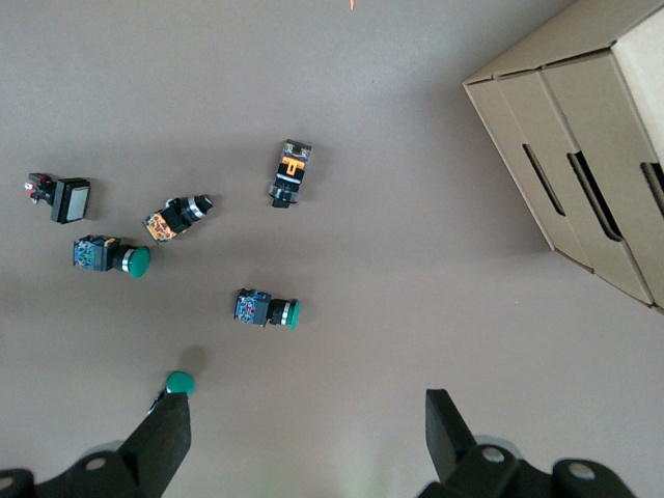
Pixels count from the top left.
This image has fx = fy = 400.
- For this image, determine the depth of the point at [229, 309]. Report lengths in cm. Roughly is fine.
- Around 53 cm
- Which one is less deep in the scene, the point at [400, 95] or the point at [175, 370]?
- The point at [400, 95]
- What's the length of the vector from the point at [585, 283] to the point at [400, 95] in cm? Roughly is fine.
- Around 35 cm
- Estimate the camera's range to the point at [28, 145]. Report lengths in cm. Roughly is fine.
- Around 46 cm
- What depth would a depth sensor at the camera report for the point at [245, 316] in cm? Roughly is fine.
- Around 50 cm
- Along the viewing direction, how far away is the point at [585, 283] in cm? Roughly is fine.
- Around 53 cm
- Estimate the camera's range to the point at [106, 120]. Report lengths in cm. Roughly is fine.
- Around 45 cm
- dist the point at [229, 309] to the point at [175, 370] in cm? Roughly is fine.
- Around 12 cm
